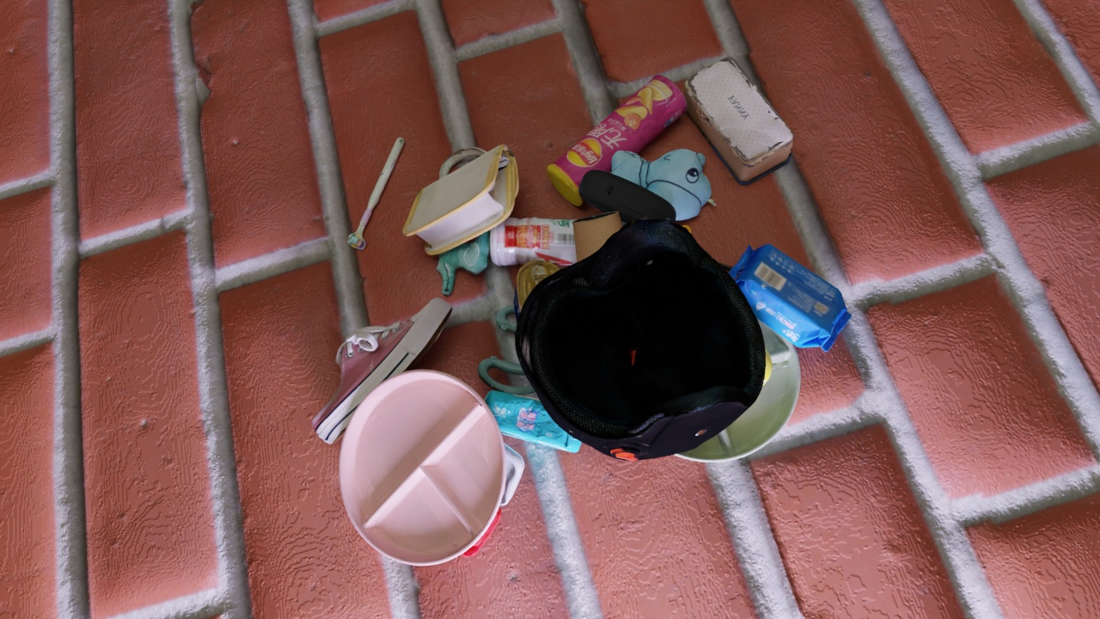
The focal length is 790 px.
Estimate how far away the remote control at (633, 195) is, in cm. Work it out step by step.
Edges: (583, 175), (674, 221)
True size parallel to the image plane ≈ 13.3 cm
Size in the image = √((674 − 583)² + (221 − 175)²) = 102 px
Distance from the camera = focal length × true size ÷ size in the image = 790 × 13.3 ÷ 102 = 103.0 cm
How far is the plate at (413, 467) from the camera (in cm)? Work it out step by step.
Edges: (423, 369), (423, 566)
True size parallel to the image plane ≈ 23.6 cm
Size in the image = 566 − 369 = 197 px
Distance from the camera = focal length × true size ÷ size in the image = 790 × 23.6 ÷ 197 = 94.6 cm
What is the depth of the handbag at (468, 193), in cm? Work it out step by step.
Edges: (403, 234), (518, 170)
True size parallel to the image plane ≈ 18.3 cm
Size in the image = √((518 − 403)² + (234 − 170)²) = 132 px
Distance from the camera = focal length × true size ÷ size in the image = 790 × 18.3 ÷ 132 = 109.5 cm
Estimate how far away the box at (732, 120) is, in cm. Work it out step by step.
Edges: (701, 69), (774, 170)
True size parallel to the image plane ≈ 17.4 cm
Size in the image = √((774 − 701)² + (170 − 69)²) = 125 px
Distance from the camera = focal length × true size ÷ size in the image = 790 × 17.4 ÷ 125 = 110.0 cm
